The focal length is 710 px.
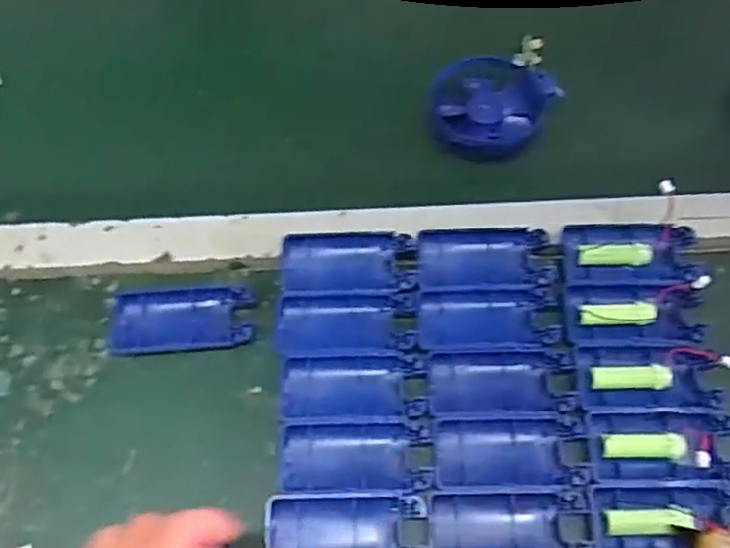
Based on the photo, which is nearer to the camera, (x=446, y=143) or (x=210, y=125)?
(x=446, y=143)

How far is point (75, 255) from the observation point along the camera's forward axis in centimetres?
51.8

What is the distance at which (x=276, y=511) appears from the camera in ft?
1.41

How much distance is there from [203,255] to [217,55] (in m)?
0.31

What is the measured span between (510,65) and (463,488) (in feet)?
1.15

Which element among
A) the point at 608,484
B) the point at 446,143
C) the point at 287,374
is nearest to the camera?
the point at 608,484

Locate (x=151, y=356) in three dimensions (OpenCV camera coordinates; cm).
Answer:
(-14.4, 5.6, 48.1)

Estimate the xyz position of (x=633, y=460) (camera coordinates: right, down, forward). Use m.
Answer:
(0.167, 0.116, 0.441)

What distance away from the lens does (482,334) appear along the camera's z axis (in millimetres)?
480

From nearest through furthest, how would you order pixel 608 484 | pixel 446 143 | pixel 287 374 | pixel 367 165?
pixel 608 484 < pixel 287 374 < pixel 446 143 < pixel 367 165

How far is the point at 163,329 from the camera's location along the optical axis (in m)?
0.49

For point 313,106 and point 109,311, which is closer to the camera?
point 109,311

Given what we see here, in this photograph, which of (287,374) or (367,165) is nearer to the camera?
(287,374)

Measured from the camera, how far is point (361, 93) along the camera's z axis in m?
0.71

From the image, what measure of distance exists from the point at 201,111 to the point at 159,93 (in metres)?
0.05

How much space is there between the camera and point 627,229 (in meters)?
0.51

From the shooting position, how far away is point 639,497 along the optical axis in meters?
0.43

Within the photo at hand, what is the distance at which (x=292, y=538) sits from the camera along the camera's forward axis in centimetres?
42.7

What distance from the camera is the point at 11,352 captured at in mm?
485

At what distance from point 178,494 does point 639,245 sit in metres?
0.35

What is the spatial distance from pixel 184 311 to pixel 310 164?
285 millimetres

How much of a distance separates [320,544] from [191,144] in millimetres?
464

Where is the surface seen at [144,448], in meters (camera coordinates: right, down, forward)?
(-0.142, 0.113, 0.458)
